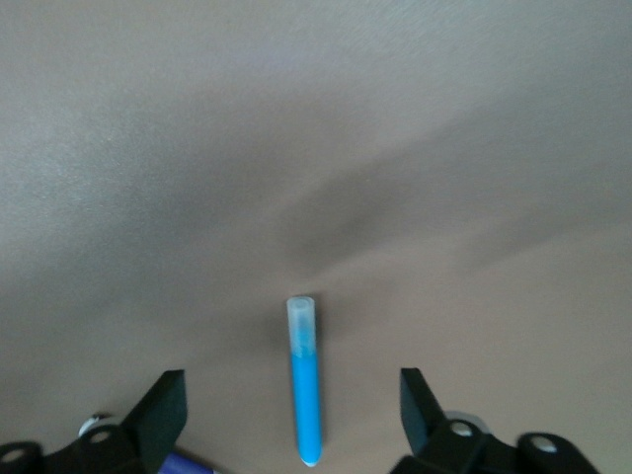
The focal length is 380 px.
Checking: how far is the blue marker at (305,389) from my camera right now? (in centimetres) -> 23.9 centimetres.
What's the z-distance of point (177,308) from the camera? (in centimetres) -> 23.0 centimetres.
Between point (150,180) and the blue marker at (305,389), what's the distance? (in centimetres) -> 15.3 centimetres.
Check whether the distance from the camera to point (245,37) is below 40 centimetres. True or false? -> True.
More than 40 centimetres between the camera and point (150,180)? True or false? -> False.
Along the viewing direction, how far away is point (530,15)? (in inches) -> 6.6 inches.
